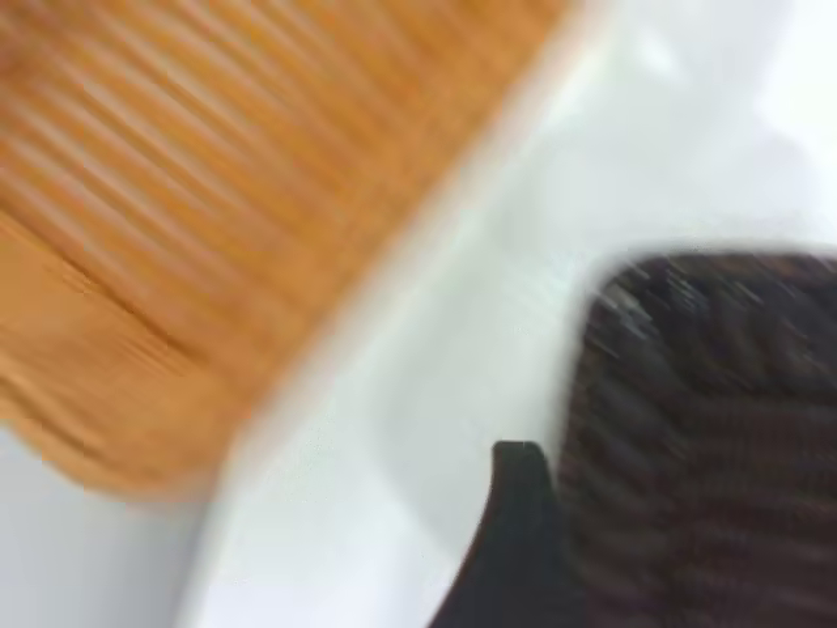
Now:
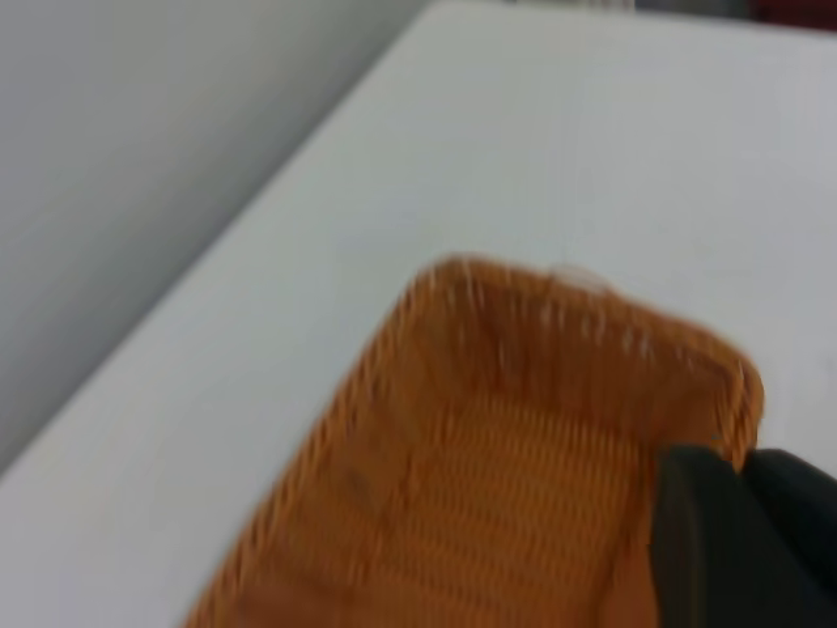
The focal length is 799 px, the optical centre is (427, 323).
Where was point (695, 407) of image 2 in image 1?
out of view
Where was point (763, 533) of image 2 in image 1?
on the gripper
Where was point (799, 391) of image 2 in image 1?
out of view
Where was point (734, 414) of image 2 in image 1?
out of view
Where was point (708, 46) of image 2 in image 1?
out of view
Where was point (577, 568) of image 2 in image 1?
out of view
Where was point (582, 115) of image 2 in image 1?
out of view
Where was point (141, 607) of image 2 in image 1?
out of view
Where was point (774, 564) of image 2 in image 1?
on the gripper
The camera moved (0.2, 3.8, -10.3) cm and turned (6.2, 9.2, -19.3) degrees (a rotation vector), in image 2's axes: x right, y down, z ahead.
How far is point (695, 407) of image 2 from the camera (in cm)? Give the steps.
Same point in image 1: out of view, so can't triangulate
Depth by eye: about 44.4 cm
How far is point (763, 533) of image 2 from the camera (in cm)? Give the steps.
Same point in image 1: it moves with the camera, so can't triangulate
Depth by eye: about 9.8 cm
